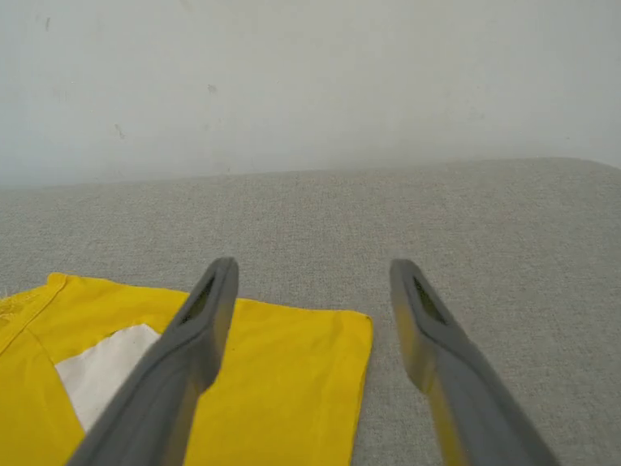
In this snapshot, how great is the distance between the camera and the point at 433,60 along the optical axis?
1.345 ft

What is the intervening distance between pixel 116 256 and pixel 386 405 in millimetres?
221

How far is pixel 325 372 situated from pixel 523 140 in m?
0.407

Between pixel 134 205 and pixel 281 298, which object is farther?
pixel 134 205

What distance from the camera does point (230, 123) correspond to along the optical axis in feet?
1.517

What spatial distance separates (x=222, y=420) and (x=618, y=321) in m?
0.242

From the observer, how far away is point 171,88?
43.2 centimetres

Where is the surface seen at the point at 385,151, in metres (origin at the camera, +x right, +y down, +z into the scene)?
(0.091, -0.100, 0.487)

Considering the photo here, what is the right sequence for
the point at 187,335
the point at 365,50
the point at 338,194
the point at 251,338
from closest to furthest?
1. the point at 187,335
2. the point at 251,338
3. the point at 338,194
4. the point at 365,50

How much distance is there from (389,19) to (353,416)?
0.353 metres

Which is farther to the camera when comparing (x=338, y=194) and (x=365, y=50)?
(x=365, y=50)

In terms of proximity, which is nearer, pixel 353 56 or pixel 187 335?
pixel 187 335

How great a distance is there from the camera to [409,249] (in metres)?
0.293

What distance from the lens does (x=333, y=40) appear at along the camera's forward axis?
1.296 feet

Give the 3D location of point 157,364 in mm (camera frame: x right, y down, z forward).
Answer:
(-30, 26, 79)

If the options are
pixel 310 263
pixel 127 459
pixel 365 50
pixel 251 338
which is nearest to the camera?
pixel 127 459

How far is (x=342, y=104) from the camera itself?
445mm

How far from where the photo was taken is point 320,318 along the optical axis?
9.68 inches

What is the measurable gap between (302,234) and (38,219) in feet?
0.779

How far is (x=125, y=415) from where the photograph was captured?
0.068 meters

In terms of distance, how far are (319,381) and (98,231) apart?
22.8 cm

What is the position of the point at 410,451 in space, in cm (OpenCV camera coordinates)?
(4.8, 10.5, 19.3)

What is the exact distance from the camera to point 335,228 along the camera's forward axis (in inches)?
12.40
